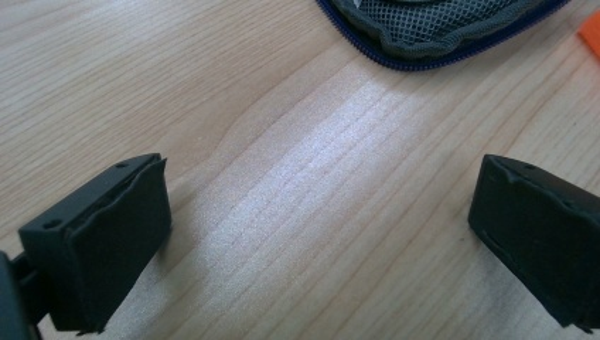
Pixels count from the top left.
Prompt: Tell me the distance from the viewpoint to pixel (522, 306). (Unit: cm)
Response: 9

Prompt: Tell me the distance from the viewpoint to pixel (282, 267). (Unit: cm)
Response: 9

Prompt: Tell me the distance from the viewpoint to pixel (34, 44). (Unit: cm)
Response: 12

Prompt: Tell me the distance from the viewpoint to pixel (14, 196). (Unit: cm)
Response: 10

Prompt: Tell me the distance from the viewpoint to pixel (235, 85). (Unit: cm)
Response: 12

